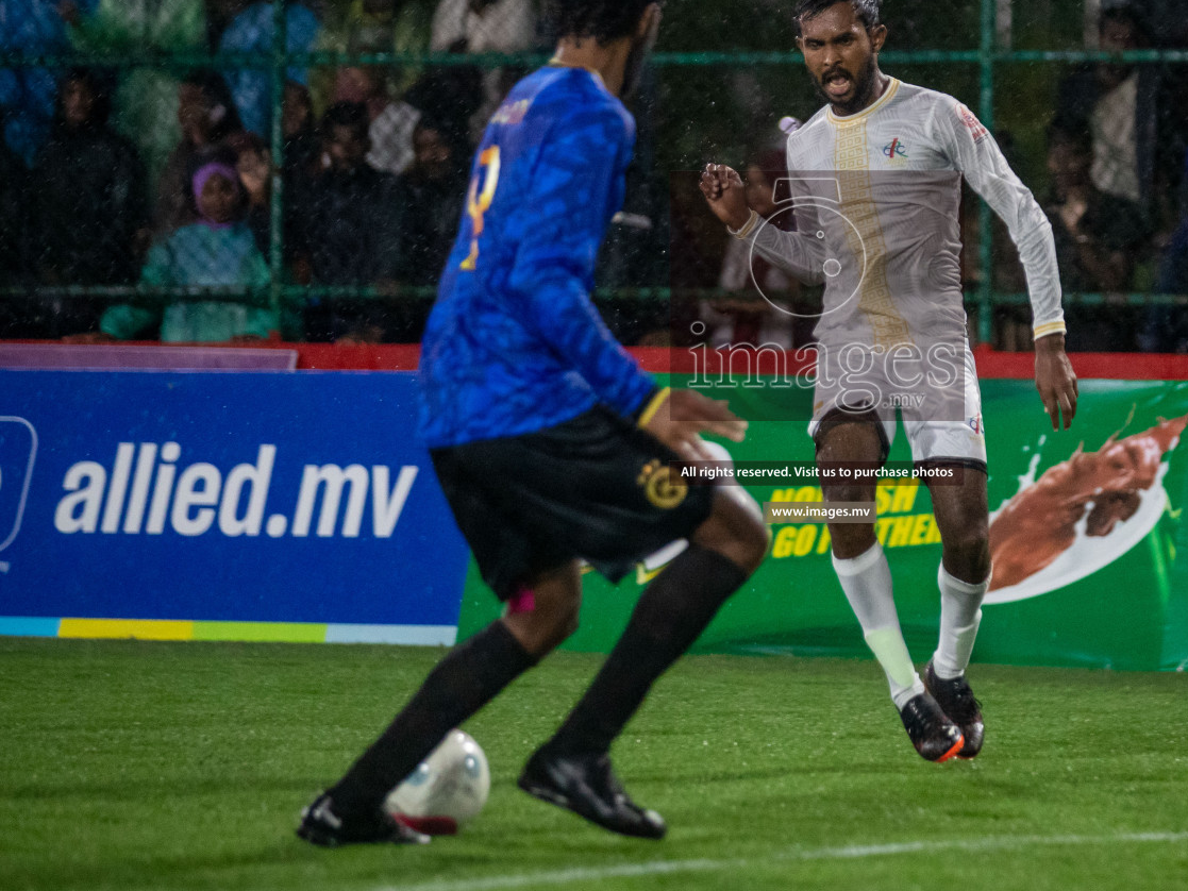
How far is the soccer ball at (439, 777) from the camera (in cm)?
897.7
